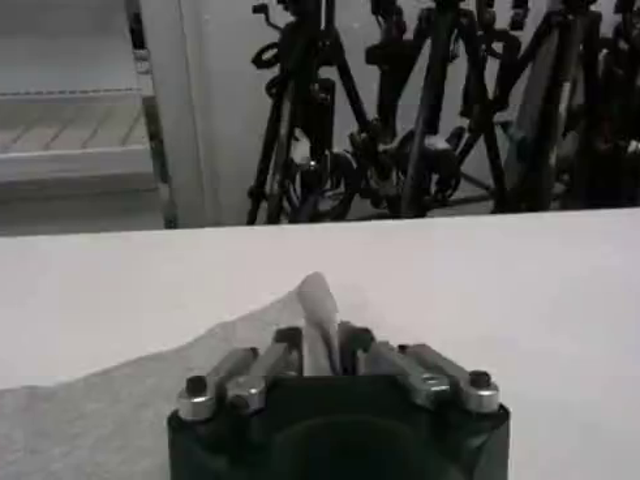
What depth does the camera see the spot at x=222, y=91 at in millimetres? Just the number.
1101

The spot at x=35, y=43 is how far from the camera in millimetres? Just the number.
867

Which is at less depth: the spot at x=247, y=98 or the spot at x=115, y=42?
spot at x=115, y=42

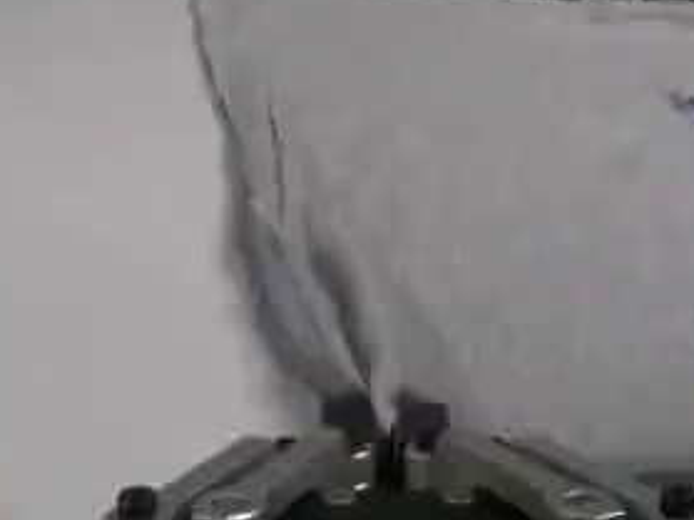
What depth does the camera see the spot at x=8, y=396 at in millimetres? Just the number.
227

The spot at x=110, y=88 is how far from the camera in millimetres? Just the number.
402

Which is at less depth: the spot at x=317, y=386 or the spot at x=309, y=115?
spot at x=317, y=386

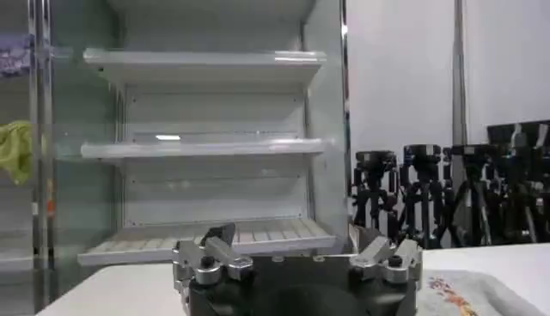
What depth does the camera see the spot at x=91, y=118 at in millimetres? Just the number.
1124

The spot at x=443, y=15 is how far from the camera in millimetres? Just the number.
1848

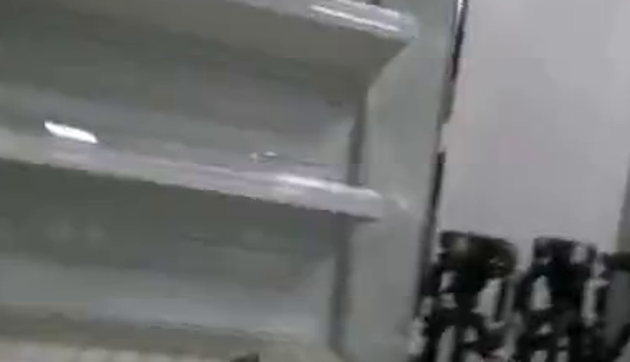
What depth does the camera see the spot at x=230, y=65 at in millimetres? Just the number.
1365

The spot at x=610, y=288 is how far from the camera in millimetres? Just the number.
1462

